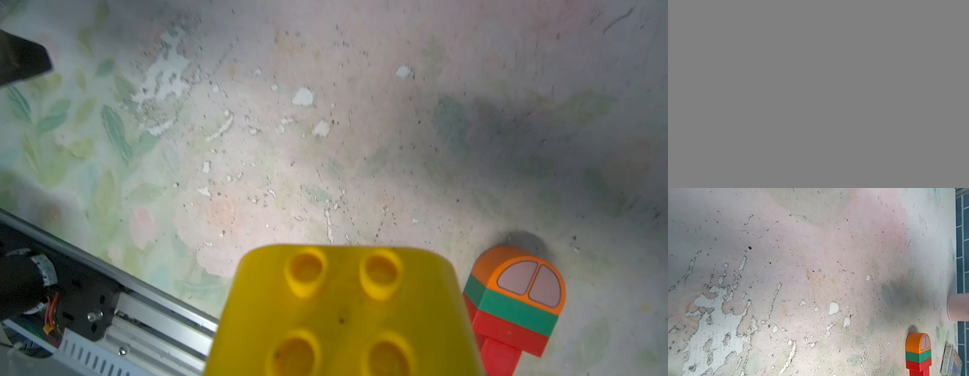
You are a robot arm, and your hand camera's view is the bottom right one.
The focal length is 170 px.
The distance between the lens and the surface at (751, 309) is 19.1 cm.
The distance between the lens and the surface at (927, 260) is 47.0 cm.
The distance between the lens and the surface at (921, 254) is 45.1 cm.
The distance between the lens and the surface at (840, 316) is 26.0 cm.
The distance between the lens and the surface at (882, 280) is 33.3 cm.
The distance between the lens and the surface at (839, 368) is 24.7 cm.
